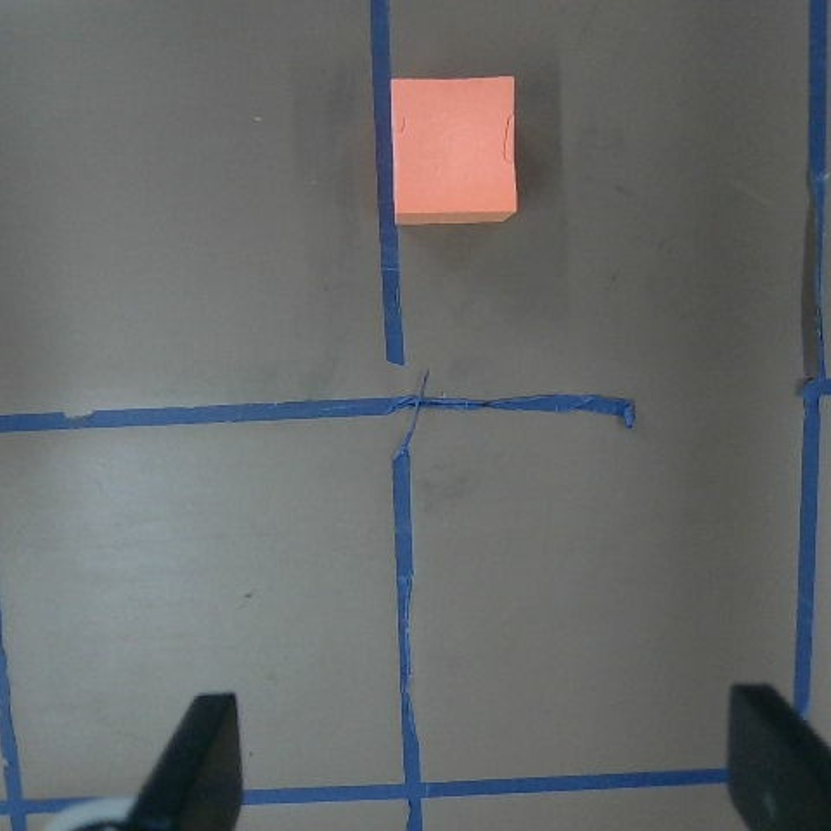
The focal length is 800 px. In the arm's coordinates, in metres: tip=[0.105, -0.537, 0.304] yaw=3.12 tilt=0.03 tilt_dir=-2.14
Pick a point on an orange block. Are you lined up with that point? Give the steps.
Orange block: at (452, 125)
Spot straight below the gripper: (436, 476)
Gap right in the image ≈ 0.010 m
Gap up in the image ≈ 0.182 m
Image right, in the arm's axes = (cos(yaw), sin(yaw)) = (cos(3.12), sin(3.12)) = (-1.000, 0.022)
Image up, in the arm's axes = (-sin(yaw), cos(yaw)) = (-0.022, -1.000)
Move = gap right × image right + gap up × image up = 0.010 × (-1.000, 0.022) + 0.182 × (-0.022, -1.000) = (-0.014, -0.182) m
New position = tip + move = (0.105, -0.537) + (-0.014, -0.182) = (0.091, -0.719) m
Length of the move = √((-0.014)² + (-0.182)²) = 0.183 m
Lined up (within 0.02 m)? 0.183 ≥ 0.02, so no
